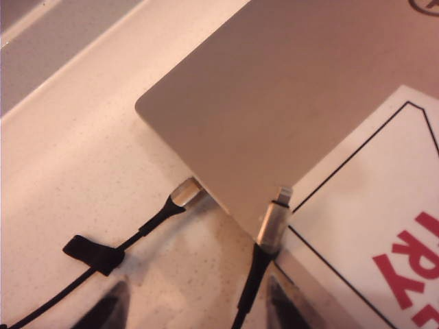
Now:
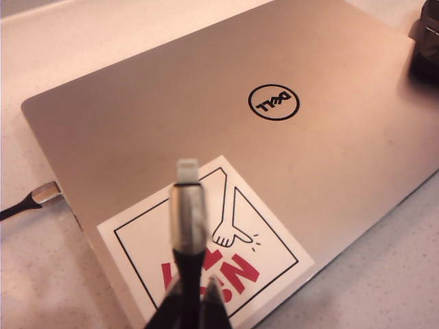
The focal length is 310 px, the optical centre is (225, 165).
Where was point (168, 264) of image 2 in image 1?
[384, 256]
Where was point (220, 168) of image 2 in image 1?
[408, 103]
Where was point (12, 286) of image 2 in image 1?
[177, 309]
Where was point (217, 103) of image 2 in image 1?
[364, 23]
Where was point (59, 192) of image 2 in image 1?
[200, 189]
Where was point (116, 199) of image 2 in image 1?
[271, 181]
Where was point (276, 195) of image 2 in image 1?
out of view
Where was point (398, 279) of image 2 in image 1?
out of view
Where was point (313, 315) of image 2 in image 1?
out of view
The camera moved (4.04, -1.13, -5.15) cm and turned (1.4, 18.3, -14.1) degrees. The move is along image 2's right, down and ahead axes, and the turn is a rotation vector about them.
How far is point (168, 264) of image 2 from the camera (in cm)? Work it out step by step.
In image 1: (384, 256)
Lens distortion: small
Corrected for the turn = (384, 256) rotated by (-1.4, -18.3, 14.1) degrees = (250, 277)
Shift in x = 250 − 168 = 82 px
Pixels from centre = 250 − 225 = 25 px
Depth = (focal length × move right − pixels from centre × move ahead) ÷ shift = (310 × 4.04 − 25 × (-5.15)) ÷ 82 = (1252.4 − (-128.75)) ÷ 82 = 1381.15 ÷ 82 = 16.8 cm
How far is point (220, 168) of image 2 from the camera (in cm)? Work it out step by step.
In image 1: (408, 103)
Lens distortion: small
Corrected for the turn = (408, 103) rotated by (-1.4, -18.3, 14.1) degrees = (300, 147)
Shift in x = 300 − 220 = 80 px
Pixels from centre = 300 − 225 = 75 px
Depth = (focal length × move right − pixels from centre × move ahead) ÷ shift = (310 × 4.04 − 75 × (-5.15)) ÷ 80 = (1252.4 − (-386.25)) ÷ 80 = 1638.65 ÷ 80 = 20.5 cm
